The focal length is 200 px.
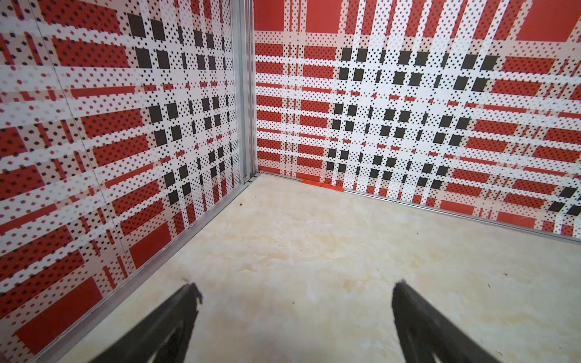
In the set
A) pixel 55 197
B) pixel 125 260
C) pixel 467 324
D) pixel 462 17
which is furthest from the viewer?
pixel 462 17

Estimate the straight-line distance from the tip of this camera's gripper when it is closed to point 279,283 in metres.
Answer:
0.190

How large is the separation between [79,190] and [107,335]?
0.149 metres

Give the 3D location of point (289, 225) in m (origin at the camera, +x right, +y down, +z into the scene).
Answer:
(-0.010, 0.077, 0.367)

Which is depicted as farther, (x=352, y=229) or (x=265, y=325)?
(x=352, y=229)

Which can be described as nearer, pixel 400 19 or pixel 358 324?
pixel 358 324

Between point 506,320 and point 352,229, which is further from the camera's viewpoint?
point 352,229

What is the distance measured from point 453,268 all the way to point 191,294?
36.7 centimetres

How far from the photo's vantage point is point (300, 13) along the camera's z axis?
0.413 meters

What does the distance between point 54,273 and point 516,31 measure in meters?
0.723

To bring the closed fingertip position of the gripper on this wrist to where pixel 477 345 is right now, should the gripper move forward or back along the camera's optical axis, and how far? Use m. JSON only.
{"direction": "back", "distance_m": 0.032}

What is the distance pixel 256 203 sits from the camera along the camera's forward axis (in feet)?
1.376

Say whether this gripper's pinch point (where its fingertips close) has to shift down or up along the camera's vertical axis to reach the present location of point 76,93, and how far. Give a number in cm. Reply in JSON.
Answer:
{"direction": "up", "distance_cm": 13.7}

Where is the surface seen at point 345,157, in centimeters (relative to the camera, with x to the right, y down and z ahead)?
(12.8, -5.3, 51.4)

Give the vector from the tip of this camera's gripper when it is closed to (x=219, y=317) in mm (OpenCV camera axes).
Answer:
(-83, 92, 132)

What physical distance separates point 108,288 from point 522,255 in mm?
646

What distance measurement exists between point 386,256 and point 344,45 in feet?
1.255

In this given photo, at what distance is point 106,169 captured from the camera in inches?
10.03

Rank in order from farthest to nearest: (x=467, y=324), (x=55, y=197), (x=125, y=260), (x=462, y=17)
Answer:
(x=462, y=17), (x=125, y=260), (x=467, y=324), (x=55, y=197)

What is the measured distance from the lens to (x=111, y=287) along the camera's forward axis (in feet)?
0.950

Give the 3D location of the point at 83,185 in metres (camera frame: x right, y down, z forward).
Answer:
(-0.246, 0.006, 0.236)

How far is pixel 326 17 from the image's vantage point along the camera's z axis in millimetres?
404

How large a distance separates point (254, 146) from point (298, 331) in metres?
0.429

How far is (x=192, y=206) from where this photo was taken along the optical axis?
0.416 metres

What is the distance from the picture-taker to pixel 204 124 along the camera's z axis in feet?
1.328

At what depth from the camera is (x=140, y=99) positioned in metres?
0.279

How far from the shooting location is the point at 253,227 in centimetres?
35.7
